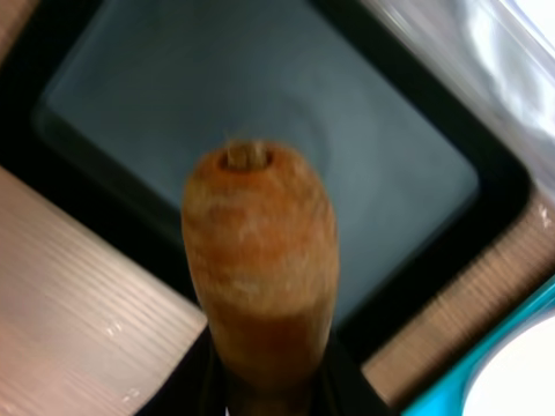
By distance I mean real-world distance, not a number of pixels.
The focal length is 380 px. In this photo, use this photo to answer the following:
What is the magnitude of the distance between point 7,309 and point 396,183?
0.935 feet

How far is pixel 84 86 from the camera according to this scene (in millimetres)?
220

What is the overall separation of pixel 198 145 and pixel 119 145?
49 millimetres

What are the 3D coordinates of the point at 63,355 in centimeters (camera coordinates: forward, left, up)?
(27.5, 16.1, -11.0)

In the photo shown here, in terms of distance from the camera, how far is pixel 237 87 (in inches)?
8.78

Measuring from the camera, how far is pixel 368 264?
258mm

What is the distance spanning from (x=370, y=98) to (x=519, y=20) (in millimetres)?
83

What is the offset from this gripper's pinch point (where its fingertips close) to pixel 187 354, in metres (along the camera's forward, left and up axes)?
(-0.021, 0.014, 0.005)

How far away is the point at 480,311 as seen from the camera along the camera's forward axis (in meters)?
0.28

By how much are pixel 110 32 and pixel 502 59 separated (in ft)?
0.72

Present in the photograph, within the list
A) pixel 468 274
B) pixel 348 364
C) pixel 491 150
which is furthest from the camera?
pixel 468 274

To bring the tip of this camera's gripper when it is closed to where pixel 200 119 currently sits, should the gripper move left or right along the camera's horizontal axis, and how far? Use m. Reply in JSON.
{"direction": "left", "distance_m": 0.044}

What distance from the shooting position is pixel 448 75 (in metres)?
0.22

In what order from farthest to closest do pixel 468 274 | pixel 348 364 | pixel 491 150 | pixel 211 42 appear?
pixel 468 274, pixel 491 150, pixel 211 42, pixel 348 364

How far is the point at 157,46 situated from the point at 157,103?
0.03 meters

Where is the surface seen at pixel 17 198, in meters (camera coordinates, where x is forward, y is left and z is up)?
(0.240, 0.170, 0.006)

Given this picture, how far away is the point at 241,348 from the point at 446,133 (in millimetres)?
214

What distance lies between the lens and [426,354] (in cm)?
28.4

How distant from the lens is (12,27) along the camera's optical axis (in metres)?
0.21

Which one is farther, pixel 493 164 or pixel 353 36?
pixel 493 164

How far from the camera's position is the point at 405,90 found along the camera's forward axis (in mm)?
224

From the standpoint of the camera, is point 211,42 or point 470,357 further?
point 470,357

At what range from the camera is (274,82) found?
22.3cm

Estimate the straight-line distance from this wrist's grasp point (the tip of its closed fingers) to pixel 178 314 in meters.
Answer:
0.19

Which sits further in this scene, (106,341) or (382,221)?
(106,341)

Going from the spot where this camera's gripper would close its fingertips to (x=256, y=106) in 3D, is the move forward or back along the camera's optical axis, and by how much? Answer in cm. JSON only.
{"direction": "forward", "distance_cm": 13.1}

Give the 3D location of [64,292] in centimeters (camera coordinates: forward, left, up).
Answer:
(26.0, 15.1, -6.0)
